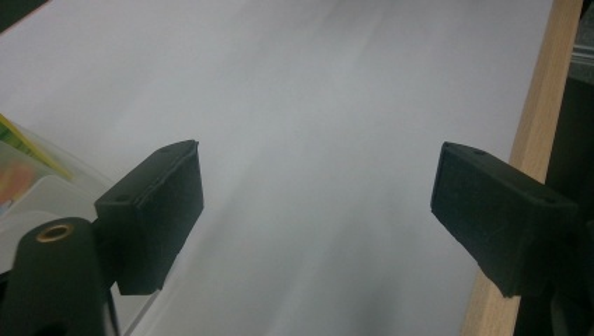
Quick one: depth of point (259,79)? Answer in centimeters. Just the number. 21.6
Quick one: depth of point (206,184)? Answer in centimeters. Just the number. 17.4
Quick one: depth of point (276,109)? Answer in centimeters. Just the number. 19.6
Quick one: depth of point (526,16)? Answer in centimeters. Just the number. 20.3
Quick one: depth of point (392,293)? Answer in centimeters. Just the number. 12.6
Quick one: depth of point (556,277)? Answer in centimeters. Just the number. 6.7
